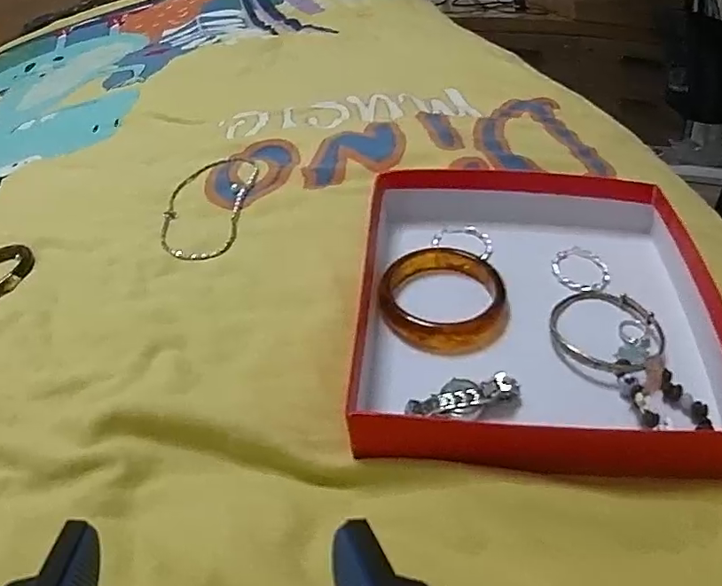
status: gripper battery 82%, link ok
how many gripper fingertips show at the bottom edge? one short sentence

Two gripper fingertips are visible at the bottom edge.

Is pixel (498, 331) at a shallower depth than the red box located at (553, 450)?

no

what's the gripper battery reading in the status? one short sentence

The gripper battery is at 82%.

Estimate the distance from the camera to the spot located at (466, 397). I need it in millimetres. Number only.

259

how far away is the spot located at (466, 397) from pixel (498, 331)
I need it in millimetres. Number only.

55

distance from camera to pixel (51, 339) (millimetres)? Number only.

312

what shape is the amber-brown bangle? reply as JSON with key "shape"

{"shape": "ring"}

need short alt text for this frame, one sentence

Assorted bracelets in and around an open box on a printed bed cover.

